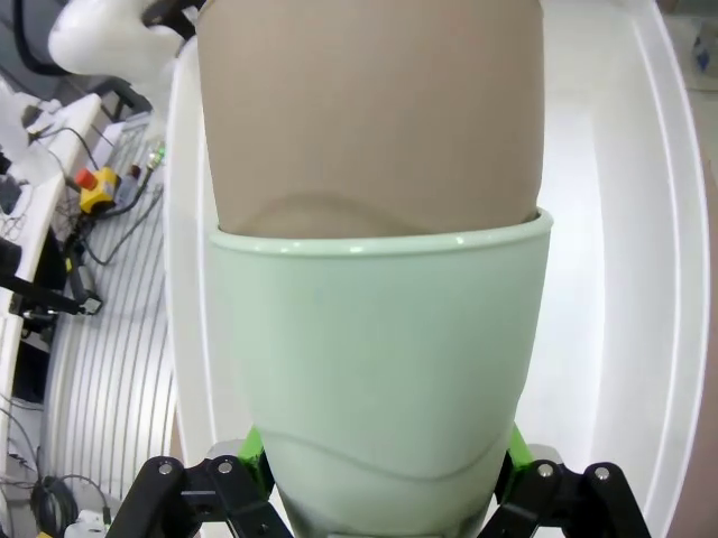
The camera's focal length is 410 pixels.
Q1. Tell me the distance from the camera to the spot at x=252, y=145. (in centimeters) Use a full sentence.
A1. The distance from the camera to the spot at x=252, y=145 is 6.0 cm.

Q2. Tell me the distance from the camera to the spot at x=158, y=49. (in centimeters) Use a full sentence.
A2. The distance from the camera to the spot at x=158, y=49 is 48.3 cm.

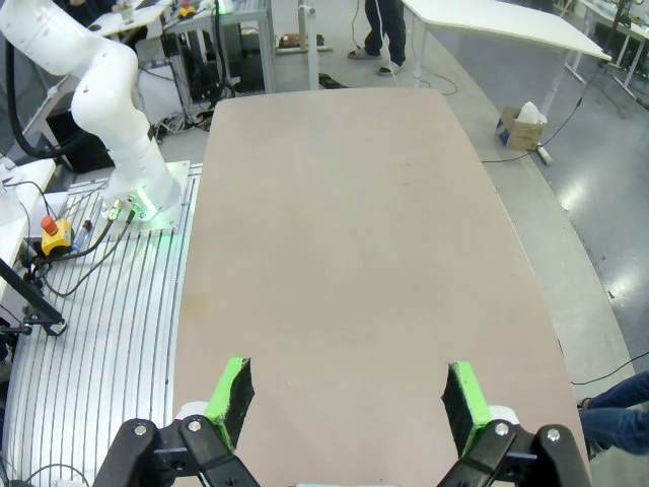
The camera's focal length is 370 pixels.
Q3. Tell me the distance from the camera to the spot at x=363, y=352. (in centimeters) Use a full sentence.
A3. The distance from the camera to the spot at x=363, y=352 is 50.7 cm.

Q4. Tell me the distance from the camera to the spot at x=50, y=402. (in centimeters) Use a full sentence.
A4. The distance from the camera to the spot at x=50, y=402 is 56.6 cm.

